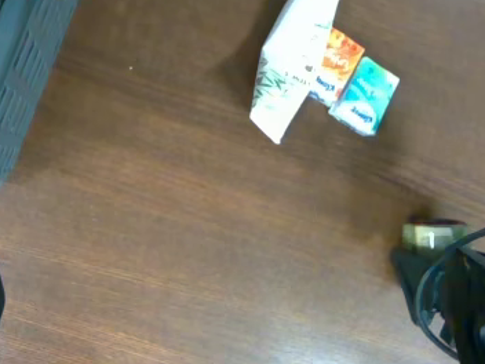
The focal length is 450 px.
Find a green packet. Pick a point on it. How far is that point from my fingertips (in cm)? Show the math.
Where the fingertips would meet: at (222, 276), depth: about 9.5 cm
Green packet: at (360, 108), depth: about 48.8 cm
Ahead = object depth - fingertip depth = 48.8 - 9.5 = 39.3 cm
Right of the fingertips: about 14.7 cm
Down from the fingertips: about -4.5 cm
Distance = sqrt(ahead^2 + right^2 + down^2) = sqrt(39.3^2 + 14.7^2 + (-4.5)^2) = 42.2 cm
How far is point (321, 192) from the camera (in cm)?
49.8
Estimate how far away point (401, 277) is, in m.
0.456
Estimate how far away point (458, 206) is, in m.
0.531
